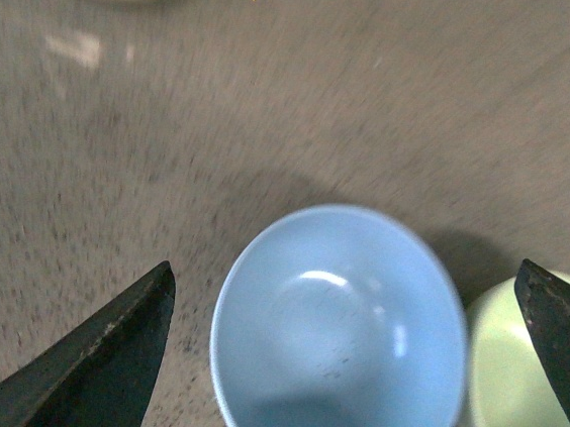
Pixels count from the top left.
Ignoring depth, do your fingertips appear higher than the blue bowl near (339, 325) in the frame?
yes

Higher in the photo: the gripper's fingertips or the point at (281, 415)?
the gripper's fingertips

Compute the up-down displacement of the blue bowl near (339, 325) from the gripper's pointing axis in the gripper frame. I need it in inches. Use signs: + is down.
4.6

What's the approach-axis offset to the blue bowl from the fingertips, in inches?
3.5

